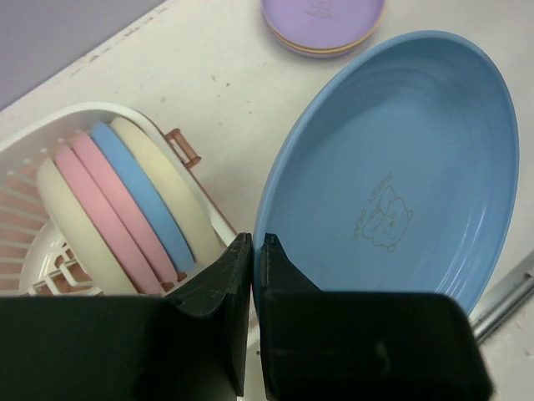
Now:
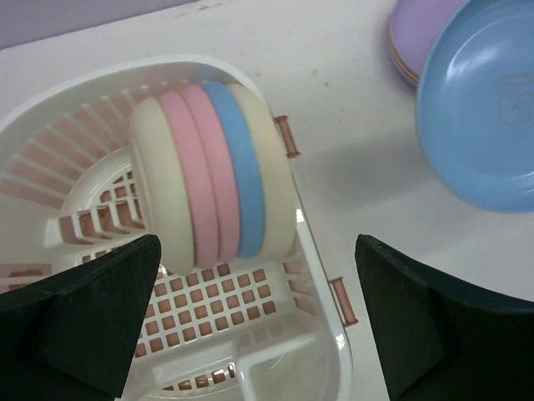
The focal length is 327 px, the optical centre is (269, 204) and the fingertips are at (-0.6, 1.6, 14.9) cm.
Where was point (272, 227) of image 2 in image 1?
[194, 239]
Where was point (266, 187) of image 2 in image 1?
[170, 203]
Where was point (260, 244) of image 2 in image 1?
[192, 256]
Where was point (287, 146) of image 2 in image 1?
[188, 156]
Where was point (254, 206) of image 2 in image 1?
[168, 227]
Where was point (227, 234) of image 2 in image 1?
[155, 258]
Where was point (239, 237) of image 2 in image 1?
[170, 258]
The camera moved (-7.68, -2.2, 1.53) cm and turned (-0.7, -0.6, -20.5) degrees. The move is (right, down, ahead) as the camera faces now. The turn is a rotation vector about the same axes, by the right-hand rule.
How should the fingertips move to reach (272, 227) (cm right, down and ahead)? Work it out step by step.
Same point in image 1: (194, 239)
Lens distortion: small
With the camera's turn undone = (194, 239) rotated by (0.7, 0.6, 20.5) degrees = (191, 207)
Disparity in x = 191 − 272 = -81 px
Pixels from centre = 191 − 269 = -78 px
Depth = (focal length × move right − pixels from centre × move ahead) / disparity = (327 × (-7.68) − (-78) × 1.53) / (-81) = (-2511.36 − (-119.34)) / (-81) = -2392.02 / (-81) = 29.5 cm
Right of the camera = (x − centre x) × depth / focal length = (272 − 269) × 29.5 / 327 = 0.3 cm
Down from the camera = (y − centre y) × depth / focal length = (227 − 204) × 29.5 / 327 = 2.1 cm
From the fingertips = (right, down, depth) − fingertips = (0.3, 2.1, 29.5) − (-0.6, 1.6, 14.9) = (0.9, 0.5, 14.6) cm
Between the fingers? no
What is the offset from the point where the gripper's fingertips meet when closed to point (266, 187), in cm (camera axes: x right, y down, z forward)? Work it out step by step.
Same point in image 1: (170, 203)
Lens distortion: small
With the camera's turn undone = (170, 203) rotated by (0.7, 0.6, 20.5) degrees = (181, 165)
Disparity in x = 181 − 266 = -85 px
Pixels from centre = 181 − 269 = -88 px
Depth = (focal length × move right − pixels from centre × move ahead) / disparity = (327 × (-7.68) − (-88) × 1.53) / (-85) = (-2511.36 − (-134.64)) / (-85) = -2376.72 / (-85) = 28.0 cm
Right of the camera = (x − centre x) × depth / focal length = (266 − 269) × 28.0 / 327 = -0.3 cm
Down from the camera = (y − centre y) × depth / focal length = (187 − 204) × 28.0 / 327 = -1.5 cm
From the fingertips = (right, down, depth) − fingertips = (-0.3, -1.5, 28.0) − (-0.6, 1.6, 14.9) = (0.3, -3.1, 13.1) cm
Between the fingers? no
